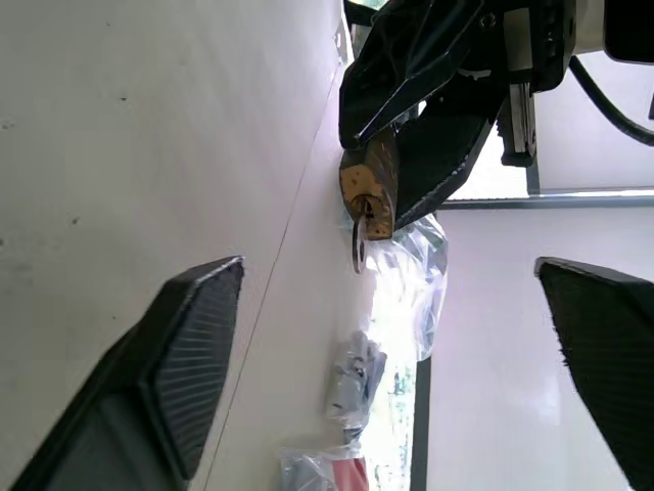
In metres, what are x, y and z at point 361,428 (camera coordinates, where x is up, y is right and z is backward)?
(-0.212, 0.044, -0.460)

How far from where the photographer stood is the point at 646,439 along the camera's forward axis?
0.065 meters

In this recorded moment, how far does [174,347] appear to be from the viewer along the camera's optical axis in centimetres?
6.2

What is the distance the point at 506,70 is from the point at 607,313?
99 mm

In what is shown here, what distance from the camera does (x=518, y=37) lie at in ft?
0.420

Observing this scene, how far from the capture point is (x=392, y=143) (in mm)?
115

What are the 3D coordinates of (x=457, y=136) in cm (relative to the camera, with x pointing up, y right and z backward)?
(3.5, 4.4, -13.1)

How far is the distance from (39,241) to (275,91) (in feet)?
0.877

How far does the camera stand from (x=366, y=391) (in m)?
0.472

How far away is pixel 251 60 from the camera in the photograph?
0.312 m

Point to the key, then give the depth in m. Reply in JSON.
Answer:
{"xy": [357, 240], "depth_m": 0.110}

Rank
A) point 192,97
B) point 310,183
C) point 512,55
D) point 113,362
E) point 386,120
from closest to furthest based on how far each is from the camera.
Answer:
1. point 113,362
2. point 386,120
3. point 512,55
4. point 192,97
5. point 310,183

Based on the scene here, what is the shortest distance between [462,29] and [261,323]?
246 millimetres

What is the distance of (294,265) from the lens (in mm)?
375

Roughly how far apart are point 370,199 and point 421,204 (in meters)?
0.021

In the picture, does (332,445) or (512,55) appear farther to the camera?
(332,445)

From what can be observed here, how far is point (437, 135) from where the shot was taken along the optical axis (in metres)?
0.130

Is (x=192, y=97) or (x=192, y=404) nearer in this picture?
(x=192, y=404)
